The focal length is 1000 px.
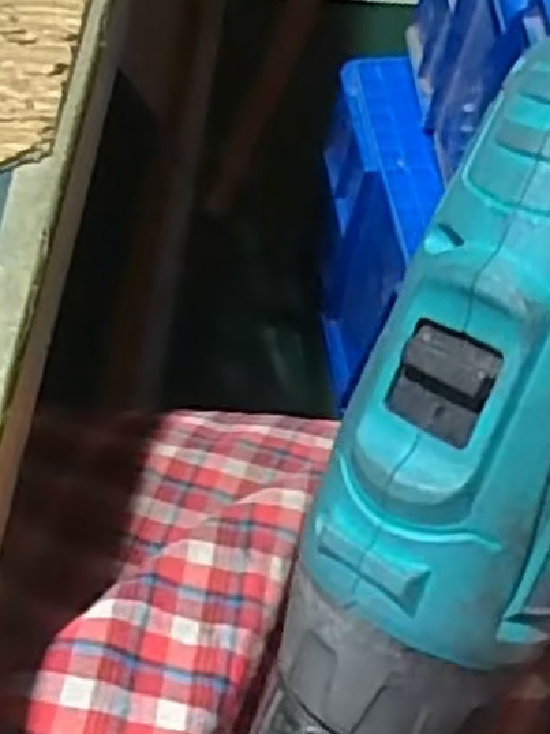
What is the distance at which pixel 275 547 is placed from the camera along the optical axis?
1.200 ft

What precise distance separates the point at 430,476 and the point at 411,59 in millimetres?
838

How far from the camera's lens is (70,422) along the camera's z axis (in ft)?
1.45

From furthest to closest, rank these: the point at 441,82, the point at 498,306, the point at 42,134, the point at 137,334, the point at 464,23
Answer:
1. the point at 137,334
2. the point at 441,82
3. the point at 464,23
4. the point at 42,134
5. the point at 498,306

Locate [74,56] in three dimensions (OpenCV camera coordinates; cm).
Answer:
(-7.2, -11.2, 34.7)

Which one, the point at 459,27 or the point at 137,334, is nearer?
the point at 459,27

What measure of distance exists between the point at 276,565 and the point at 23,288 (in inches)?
5.36

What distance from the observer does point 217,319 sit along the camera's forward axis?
1.08m

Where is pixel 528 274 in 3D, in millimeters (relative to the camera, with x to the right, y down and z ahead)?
(44, -16, 174)

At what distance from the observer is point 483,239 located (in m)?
0.18

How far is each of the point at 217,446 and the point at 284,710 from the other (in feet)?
0.75

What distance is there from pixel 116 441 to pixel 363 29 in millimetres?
1169

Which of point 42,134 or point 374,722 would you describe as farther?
point 42,134

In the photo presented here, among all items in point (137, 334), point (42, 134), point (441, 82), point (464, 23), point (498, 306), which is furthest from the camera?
point (137, 334)

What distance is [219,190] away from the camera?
3.981 ft

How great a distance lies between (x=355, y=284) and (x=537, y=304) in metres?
0.83

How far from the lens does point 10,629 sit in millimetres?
349

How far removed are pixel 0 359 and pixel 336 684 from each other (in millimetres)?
143

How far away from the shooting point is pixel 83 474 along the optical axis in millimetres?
417

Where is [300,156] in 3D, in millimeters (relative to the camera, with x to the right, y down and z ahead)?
(34, -284, 1324)

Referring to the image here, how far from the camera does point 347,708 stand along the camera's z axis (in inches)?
7.69

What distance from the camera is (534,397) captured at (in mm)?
176

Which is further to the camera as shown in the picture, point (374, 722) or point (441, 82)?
point (441, 82)
